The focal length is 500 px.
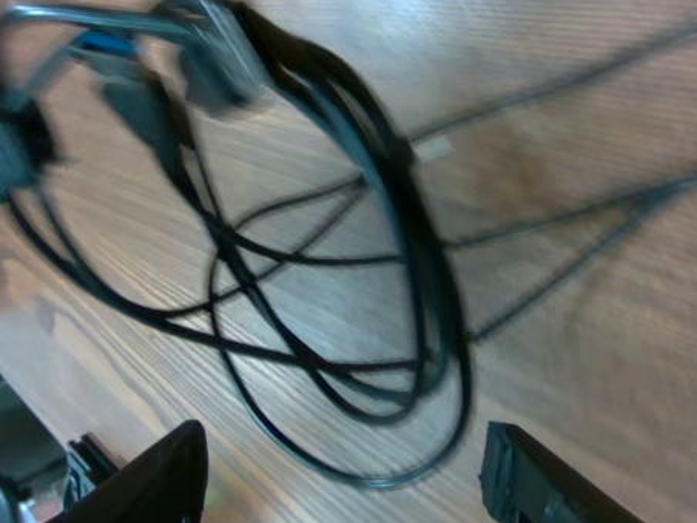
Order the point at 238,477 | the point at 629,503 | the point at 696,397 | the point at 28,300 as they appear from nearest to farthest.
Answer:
the point at 696,397 < the point at 629,503 < the point at 238,477 < the point at 28,300

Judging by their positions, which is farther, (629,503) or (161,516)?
(629,503)

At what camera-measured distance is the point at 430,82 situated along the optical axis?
20.9 centimetres

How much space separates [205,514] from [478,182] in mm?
344

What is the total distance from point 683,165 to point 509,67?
2.75 inches

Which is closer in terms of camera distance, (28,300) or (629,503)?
(629,503)

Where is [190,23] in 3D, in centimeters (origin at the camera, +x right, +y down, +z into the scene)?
(-3.1, -4.7, 9.8)

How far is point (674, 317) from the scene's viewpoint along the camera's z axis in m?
0.169

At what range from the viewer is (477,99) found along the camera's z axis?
0.198 m

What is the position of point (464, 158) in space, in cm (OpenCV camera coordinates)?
(4.8, -4.3, 20.6)

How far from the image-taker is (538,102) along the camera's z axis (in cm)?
18.4

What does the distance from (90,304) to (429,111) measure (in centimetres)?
37.7

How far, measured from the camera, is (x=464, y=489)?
23.7 cm

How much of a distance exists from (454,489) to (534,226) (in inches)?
5.30

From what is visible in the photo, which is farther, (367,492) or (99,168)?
(99,168)

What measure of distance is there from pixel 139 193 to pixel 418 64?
24.1 centimetres

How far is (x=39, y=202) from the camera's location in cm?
47.8

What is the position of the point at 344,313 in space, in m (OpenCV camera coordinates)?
(-0.002, 0.027, 0.263)

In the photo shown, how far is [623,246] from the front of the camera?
17.5cm

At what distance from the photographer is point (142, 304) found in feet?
1.286

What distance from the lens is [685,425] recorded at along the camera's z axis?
173 mm

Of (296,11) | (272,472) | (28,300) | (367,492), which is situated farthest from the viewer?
(28,300)

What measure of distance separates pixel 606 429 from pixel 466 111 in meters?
0.136
